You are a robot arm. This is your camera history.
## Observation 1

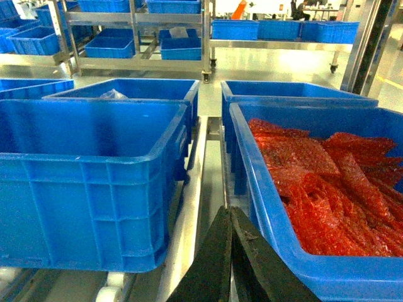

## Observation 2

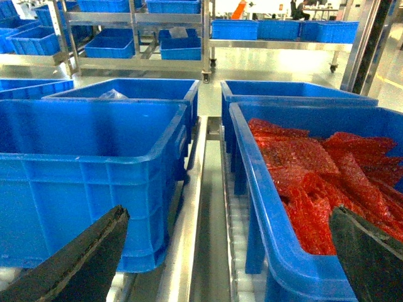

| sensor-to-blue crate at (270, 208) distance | 19 cm. |
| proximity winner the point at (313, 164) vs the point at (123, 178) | The point at (123, 178). |
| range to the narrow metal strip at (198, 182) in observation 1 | 54 cm. |
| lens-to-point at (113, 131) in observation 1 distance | 58 cm. |
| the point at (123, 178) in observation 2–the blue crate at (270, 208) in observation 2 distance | 16 cm. |
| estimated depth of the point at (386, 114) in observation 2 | 55 cm. |
